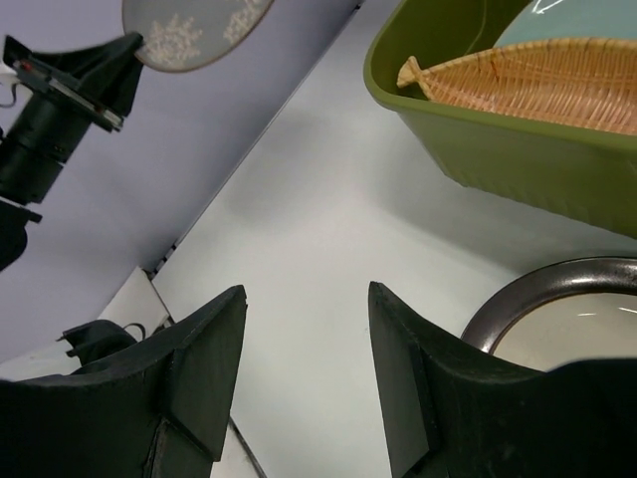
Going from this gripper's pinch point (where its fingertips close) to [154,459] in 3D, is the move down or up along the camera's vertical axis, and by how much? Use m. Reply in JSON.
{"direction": "down", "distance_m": 0.019}

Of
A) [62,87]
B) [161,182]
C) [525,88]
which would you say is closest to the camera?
[525,88]

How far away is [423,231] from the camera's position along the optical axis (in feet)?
1.446

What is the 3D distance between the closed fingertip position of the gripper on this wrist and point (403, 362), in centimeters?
7.0

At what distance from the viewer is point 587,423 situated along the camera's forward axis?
3.1cm

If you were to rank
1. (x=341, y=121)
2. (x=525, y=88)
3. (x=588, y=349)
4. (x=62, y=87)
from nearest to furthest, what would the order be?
(x=588, y=349) < (x=525, y=88) < (x=62, y=87) < (x=341, y=121)

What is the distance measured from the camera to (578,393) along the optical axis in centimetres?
3.2

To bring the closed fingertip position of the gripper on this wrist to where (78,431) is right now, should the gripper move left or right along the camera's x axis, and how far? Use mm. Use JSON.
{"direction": "left", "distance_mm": 27}

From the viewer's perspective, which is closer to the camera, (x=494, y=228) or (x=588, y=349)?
(x=588, y=349)

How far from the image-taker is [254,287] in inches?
21.93

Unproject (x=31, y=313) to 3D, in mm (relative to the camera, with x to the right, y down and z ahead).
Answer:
(-517, 128, 695)

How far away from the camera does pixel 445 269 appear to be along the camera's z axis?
0.406m

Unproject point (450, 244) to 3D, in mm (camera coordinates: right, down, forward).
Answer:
(137, 3, 415)

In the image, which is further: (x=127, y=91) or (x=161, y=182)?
(x=161, y=182)

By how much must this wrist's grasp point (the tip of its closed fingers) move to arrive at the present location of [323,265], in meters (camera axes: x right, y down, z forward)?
(0.010, 0.011, 0.352)

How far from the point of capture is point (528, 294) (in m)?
0.329

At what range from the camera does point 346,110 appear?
2.045ft

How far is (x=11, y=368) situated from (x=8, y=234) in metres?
0.153

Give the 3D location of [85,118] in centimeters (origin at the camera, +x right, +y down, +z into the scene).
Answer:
(-24.2, -12.7, 40.0)

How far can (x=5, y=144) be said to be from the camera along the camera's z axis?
382 mm

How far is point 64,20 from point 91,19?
35 millimetres

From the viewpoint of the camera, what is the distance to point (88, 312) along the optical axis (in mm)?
755

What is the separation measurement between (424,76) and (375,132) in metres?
0.196

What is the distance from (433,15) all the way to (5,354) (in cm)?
86.2

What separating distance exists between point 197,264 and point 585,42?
58.1cm

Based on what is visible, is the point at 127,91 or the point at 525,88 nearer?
the point at 525,88

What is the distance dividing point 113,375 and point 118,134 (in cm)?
68.9
